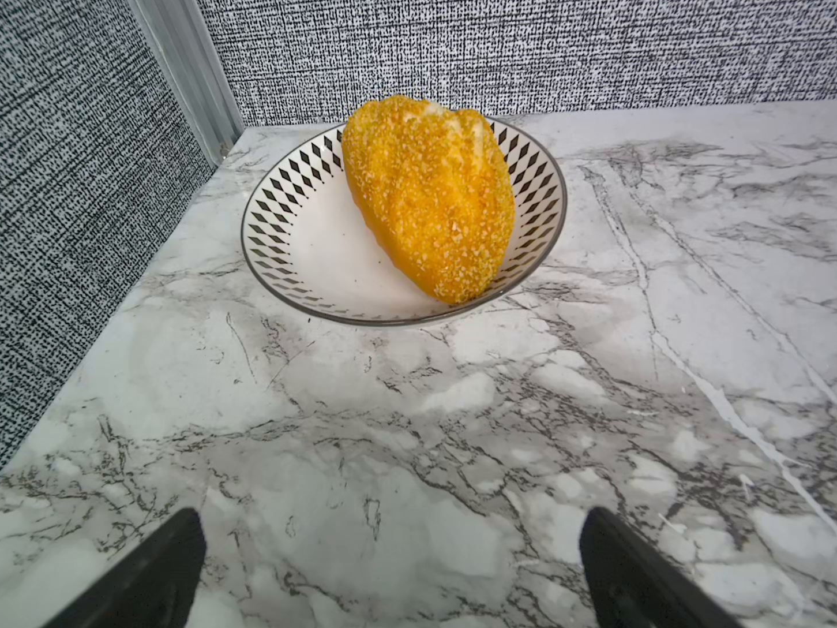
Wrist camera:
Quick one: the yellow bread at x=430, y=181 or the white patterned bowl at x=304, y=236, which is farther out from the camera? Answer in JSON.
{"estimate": "white patterned bowl"}
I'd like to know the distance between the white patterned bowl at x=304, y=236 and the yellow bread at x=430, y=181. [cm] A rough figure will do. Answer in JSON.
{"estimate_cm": 11}
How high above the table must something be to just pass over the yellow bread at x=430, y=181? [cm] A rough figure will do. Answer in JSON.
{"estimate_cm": 8}
